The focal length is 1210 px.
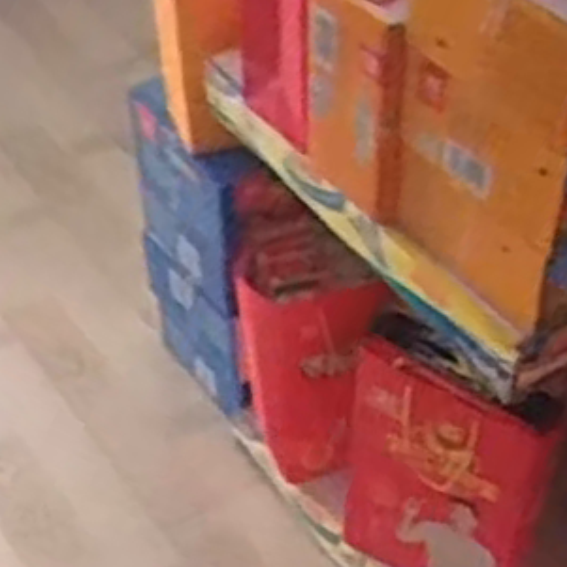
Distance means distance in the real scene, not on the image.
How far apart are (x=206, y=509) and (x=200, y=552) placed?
0.068 metres

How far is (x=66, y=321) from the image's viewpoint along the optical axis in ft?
6.642

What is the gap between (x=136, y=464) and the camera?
1.788 m

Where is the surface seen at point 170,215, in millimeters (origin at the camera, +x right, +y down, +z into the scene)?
(-147, -87, 1614)

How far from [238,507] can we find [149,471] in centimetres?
14.7

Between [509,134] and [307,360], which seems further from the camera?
[307,360]

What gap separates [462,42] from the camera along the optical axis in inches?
37.33

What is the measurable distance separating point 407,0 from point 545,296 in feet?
0.900

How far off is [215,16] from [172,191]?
1.032 feet

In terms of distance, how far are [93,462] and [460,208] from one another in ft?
3.081

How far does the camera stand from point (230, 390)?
1.782 meters

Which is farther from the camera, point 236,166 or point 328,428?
point 328,428

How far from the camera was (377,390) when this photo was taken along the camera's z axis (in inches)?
54.36

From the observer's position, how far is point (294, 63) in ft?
3.829

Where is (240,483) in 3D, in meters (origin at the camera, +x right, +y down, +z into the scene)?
(-0.064, 0.291, 1.755)

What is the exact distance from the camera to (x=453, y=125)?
100.2 cm

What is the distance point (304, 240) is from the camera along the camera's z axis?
145.6cm

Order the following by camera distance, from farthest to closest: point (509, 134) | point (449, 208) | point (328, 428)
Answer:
point (328, 428), point (449, 208), point (509, 134)

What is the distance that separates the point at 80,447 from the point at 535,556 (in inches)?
28.60

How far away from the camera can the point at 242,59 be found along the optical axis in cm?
128.6

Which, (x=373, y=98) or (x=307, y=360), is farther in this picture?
(x=307, y=360)

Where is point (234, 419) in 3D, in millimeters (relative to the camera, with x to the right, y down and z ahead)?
(-72, 200, 1782)

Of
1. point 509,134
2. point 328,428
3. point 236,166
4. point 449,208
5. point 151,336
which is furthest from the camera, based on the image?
point 151,336
